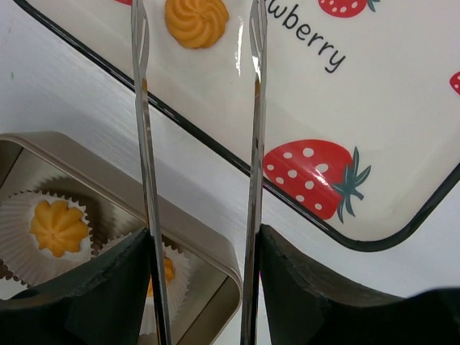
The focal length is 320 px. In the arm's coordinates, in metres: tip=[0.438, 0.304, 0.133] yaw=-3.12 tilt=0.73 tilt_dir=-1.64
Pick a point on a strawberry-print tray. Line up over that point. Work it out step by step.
Strawberry-print tray: pixel (370, 130)
Where the gripper would land: (199, 196)
Offset right in the image ≈ 0.129 m
Offset up in the image ≈ 0.049 m
Image right, in the arm's axes = (cos(yaw), sin(yaw)) = (cos(-3.12), sin(-3.12)) = (-1.000, -0.022)
Image up, in the arm's axes = (-sin(yaw), cos(yaw)) = (0.022, -1.000)
Move = offset right × image right + offset up × image up = 0.129 × (-1.000, -0.022) + 0.049 × (0.022, -1.000) = (-0.128, -0.052) m
Target = tip + move = (0.438, 0.304) + (-0.128, -0.052) = (0.310, 0.252) m
Distance to move = √((-0.128)² + (-0.052)²) = 0.138 m
Lined up to begin with (within 0.02 m)? 0.138 ≥ 0.02, so no
